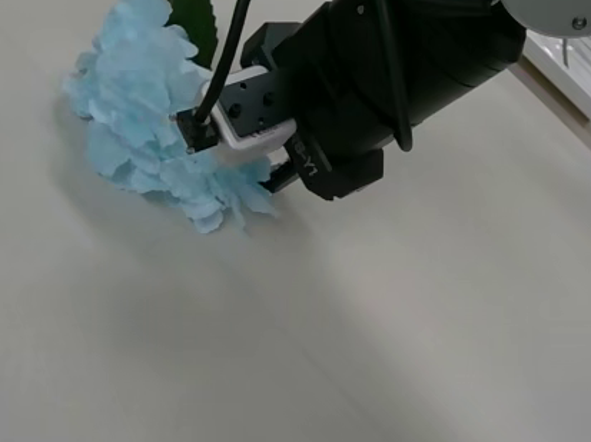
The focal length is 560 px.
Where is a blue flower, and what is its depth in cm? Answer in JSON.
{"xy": [142, 100], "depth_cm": 33.4}
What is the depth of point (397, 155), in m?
0.51
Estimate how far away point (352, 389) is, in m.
0.37
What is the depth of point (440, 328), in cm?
43.3
